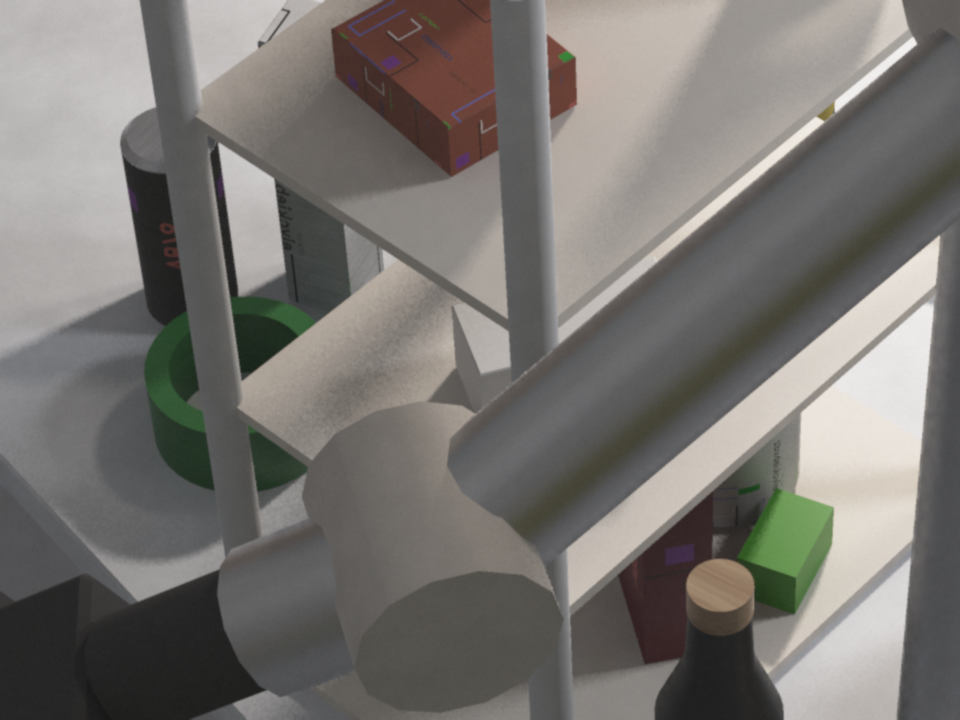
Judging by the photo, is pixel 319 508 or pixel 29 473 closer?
pixel 319 508

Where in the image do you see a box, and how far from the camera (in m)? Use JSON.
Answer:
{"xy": [437, 74], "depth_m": 1.499}

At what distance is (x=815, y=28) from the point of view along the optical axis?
1.552m

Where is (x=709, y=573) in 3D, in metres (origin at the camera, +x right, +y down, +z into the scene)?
(0.102, 0.095, 1.550)

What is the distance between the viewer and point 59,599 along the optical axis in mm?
1258

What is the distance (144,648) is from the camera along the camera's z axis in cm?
121.9

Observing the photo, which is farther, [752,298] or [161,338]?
[161,338]

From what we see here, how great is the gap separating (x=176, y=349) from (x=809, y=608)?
376 mm

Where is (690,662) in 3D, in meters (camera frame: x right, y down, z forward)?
(0.095, 0.137, 1.574)

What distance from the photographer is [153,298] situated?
77.51 inches

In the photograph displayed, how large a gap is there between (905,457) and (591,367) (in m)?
0.739

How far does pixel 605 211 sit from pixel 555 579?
0.170 metres

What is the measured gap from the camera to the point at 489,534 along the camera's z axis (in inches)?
45.64

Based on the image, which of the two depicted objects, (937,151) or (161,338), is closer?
(937,151)

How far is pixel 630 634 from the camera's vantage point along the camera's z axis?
181.2cm

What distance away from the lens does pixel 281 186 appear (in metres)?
1.926

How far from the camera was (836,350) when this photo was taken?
1.680m

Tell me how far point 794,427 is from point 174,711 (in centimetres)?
66.3
